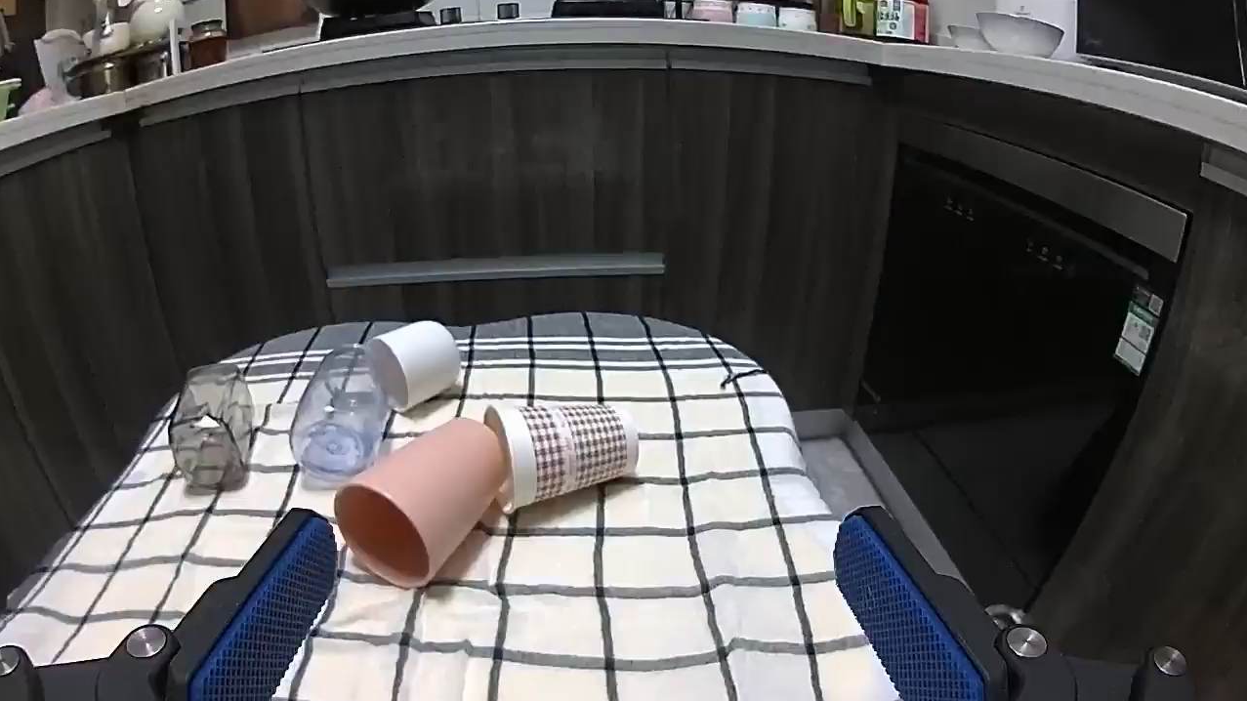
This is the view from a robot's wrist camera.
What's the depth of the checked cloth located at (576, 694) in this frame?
0.266 m.
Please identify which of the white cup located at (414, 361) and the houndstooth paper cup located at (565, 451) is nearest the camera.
The houndstooth paper cup, it seems.
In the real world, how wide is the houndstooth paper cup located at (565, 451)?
It's about 0.060 m across.
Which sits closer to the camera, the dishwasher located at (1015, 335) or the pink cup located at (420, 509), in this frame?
The pink cup sits closer.
